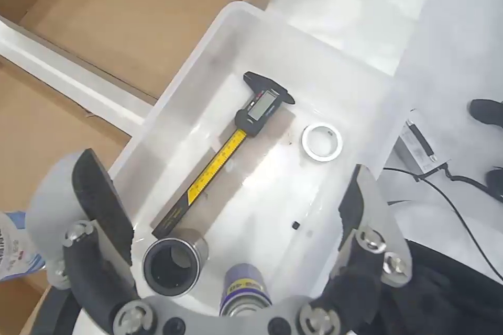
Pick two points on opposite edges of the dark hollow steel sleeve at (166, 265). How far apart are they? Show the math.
Real size ≈ 5.2 cm
Edge pixels: (142, 265), (202, 267)
Size in pixels = √((202 - 142)² + (267 - 265)²) = 60 px
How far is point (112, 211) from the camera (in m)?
0.10
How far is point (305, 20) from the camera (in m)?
0.35
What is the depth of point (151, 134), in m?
0.23
